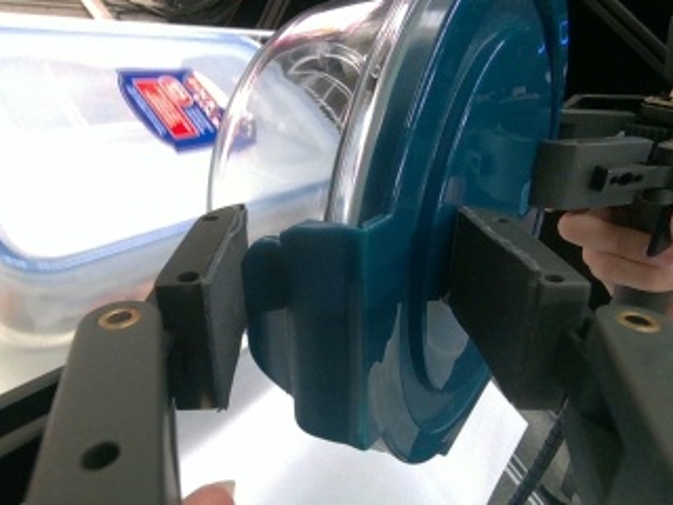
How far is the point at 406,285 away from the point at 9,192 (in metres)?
0.134

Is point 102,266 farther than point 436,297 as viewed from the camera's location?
Yes

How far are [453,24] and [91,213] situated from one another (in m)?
0.132

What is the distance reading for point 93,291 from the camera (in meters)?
0.163

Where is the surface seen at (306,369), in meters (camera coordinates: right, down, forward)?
(-0.007, 0.025, 0.100)

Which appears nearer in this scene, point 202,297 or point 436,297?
point 202,297

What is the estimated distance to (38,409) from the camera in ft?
0.234

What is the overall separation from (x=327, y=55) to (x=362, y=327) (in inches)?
2.89

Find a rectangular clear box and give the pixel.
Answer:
(13,158)

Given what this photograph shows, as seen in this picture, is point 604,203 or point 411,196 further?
point 604,203

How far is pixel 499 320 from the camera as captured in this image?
9.3cm

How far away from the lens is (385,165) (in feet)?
0.300

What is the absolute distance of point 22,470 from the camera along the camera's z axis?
0.211 feet

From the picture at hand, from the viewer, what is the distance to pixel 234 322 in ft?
0.306

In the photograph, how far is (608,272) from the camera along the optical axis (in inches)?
9.48

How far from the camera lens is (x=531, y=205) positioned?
0.173m

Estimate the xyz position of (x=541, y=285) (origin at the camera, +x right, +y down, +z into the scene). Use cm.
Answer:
(3.6, 0.6, 8.0)

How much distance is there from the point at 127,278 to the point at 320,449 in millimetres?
272
